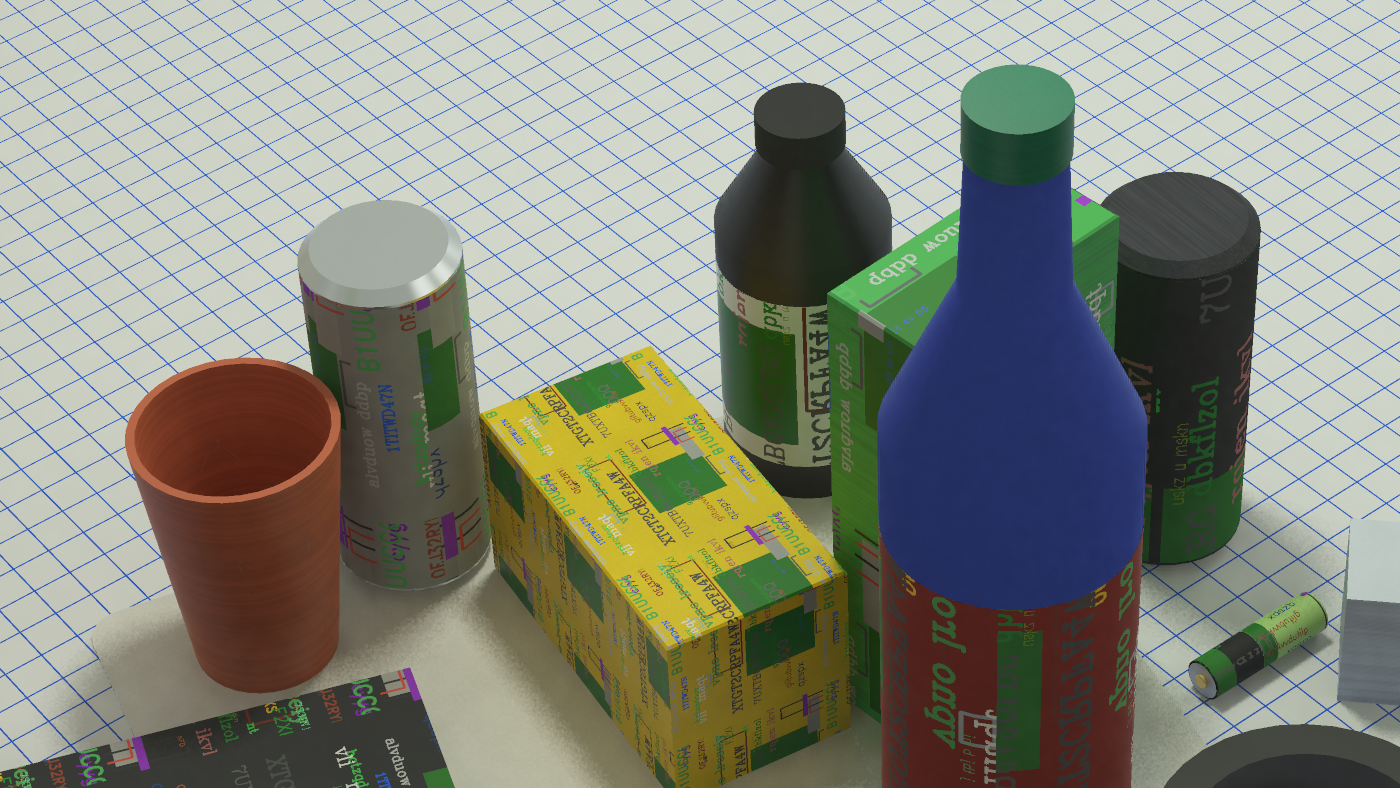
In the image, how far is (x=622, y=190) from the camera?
4.871 ft

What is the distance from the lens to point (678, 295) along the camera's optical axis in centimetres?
143.8

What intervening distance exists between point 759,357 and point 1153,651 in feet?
0.54

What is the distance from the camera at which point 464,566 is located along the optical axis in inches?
52.10

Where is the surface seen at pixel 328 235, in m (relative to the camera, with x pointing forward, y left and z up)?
(1.258, 0.119, 0.051)

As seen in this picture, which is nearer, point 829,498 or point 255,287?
point 829,498

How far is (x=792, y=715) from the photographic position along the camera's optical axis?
1.25 m

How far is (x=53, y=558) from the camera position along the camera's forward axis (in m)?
1.35

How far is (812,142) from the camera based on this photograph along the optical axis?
1268 millimetres

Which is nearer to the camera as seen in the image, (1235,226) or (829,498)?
(1235,226)

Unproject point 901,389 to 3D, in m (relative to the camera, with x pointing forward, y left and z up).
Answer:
(1.090, -0.056, 0.001)

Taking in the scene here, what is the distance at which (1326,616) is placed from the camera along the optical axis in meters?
1.29

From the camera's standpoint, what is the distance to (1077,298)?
1.07 meters

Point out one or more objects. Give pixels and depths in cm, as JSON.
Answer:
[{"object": "cup", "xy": [252, 544], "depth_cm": 123.8}, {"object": "can", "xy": [1188, 351], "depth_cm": 125.3}]

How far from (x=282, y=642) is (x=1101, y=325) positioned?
0.29 meters

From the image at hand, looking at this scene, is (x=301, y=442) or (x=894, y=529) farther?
(x=301, y=442)

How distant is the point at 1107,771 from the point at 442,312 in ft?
0.86

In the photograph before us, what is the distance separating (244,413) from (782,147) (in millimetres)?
196
